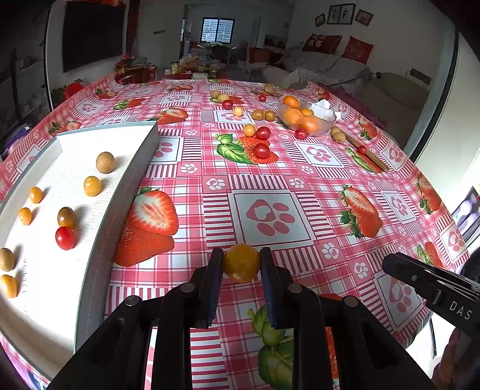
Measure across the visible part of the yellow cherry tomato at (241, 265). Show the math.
Real size ≈ 2.6 cm
Edge pixels: (241, 243), (241, 283)
Size in pixels = 283 - 243 = 40 px
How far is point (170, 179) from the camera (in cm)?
19.2
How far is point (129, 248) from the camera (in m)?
0.131
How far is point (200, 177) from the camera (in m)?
0.202
